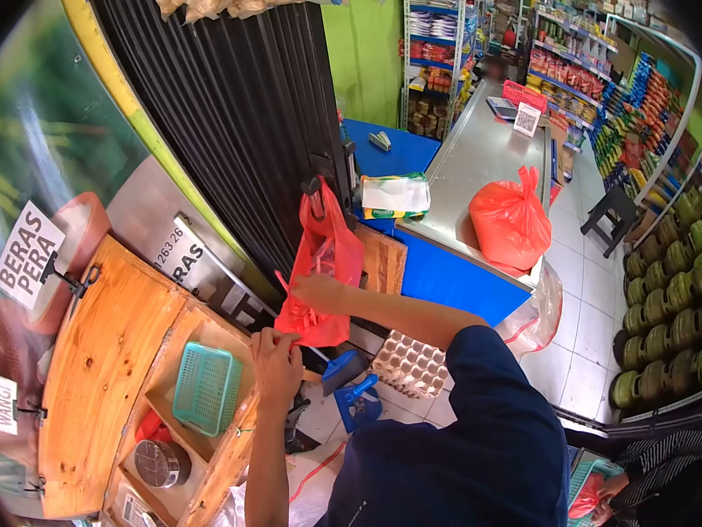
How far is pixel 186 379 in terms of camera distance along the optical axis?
820 millimetres

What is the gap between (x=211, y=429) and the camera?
71.7 cm

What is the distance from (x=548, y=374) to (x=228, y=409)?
167.6 cm

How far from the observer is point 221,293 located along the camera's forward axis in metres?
1.034

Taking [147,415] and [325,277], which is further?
[147,415]

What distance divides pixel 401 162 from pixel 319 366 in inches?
38.59

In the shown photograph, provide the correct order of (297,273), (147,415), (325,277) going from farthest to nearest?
(147,415) → (297,273) → (325,277)

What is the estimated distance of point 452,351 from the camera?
1.214 ft

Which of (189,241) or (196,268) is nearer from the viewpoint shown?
(189,241)

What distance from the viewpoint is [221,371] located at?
2.836 feet

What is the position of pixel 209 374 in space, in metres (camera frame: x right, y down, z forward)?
(-0.547, 0.424, 0.872)

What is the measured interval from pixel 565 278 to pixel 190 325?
7.365 feet

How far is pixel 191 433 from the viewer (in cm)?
67.7

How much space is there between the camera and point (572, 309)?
1322 mm

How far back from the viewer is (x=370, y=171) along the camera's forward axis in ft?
2.806

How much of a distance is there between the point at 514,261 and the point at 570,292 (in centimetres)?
134.5

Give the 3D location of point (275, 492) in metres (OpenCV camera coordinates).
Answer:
(-0.114, 0.348, 0.289)

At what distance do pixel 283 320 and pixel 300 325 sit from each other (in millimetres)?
150

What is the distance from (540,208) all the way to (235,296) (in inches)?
48.73

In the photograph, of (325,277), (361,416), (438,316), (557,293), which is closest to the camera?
(438,316)

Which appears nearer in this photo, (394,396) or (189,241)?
(189,241)

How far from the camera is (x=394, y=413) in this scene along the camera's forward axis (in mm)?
1297

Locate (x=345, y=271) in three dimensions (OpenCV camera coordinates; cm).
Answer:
(-1.3, 1.9, 61.2)
